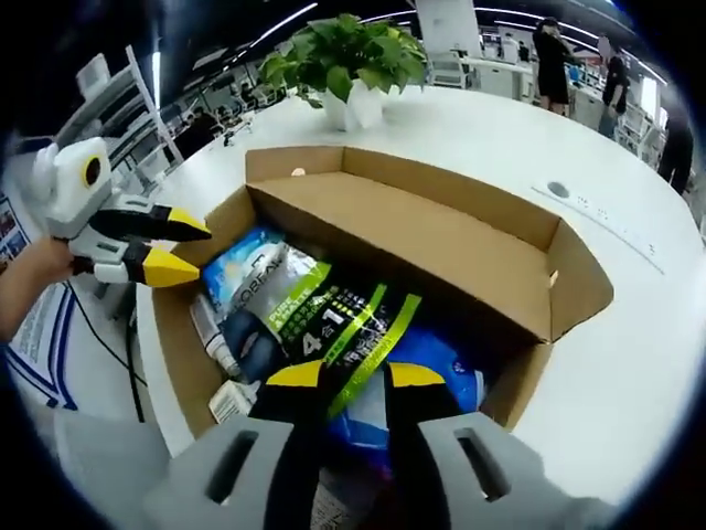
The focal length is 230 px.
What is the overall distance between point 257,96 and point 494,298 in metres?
6.033

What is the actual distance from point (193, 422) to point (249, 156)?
0.255 metres

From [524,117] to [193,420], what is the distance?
2.668 feet

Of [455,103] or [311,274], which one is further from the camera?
[455,103]

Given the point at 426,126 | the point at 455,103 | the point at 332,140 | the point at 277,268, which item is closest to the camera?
the point at 277,268

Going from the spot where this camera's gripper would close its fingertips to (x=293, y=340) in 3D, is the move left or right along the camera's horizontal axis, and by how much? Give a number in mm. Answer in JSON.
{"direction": "left", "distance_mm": 51}

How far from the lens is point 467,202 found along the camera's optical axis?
0.728ft

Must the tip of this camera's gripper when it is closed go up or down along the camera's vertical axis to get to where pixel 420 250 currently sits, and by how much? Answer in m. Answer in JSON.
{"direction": "up", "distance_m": 0.062}

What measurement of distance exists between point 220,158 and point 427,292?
0.905 metres

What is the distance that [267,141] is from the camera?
637mm

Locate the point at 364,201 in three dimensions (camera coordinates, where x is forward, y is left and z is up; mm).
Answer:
(205, -10, 54)

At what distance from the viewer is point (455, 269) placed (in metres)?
0.114

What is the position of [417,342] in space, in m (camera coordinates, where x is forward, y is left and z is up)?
(0.121, -0.036, -0.046)

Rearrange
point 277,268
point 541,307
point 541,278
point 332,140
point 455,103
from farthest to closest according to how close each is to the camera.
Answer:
point 455,103, point 332,140, point 277,268, point 541,278, point 541,307

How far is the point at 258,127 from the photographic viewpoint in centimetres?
86.9

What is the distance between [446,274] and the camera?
0.108 metres

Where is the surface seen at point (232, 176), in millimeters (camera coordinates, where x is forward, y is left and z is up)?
(525, 320, 224)

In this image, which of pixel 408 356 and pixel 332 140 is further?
pixel 332 140

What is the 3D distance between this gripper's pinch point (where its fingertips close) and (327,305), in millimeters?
46

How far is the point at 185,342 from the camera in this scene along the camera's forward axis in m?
0.159

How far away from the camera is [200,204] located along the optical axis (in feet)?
1.563

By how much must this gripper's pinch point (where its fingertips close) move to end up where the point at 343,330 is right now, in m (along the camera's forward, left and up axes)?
(0.006, 0.017, 0.014)

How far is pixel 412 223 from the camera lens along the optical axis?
0.170 m

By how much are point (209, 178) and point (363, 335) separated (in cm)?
72.2

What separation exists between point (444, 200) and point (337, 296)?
0.550 ft

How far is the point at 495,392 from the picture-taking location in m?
0.087

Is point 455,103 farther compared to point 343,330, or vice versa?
point 455,103
